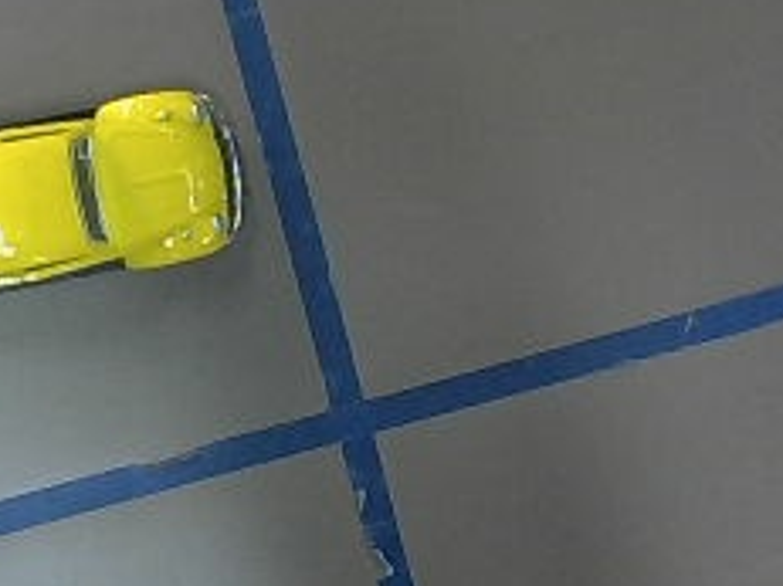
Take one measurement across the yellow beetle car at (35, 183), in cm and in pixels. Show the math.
Physical span ≈ 4.1 cm
Opposite edges: (24, 126), (54, 276)
Span in the image = sqrt((54 - 24)^2 + (276 - 126)^2) = 153 px
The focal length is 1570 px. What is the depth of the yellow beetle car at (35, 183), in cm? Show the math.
Depth = focal length * physical span / span in the image = 1570 * 4.1 / 153 = 42.1 cm
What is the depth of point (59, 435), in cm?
46.1
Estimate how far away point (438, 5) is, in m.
0.46
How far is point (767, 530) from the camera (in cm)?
46.0
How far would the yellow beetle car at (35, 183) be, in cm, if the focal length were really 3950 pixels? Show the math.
Depth = focal length * physical span / span in the image = 3950 * 4.1 / 153 = 105.8 cm
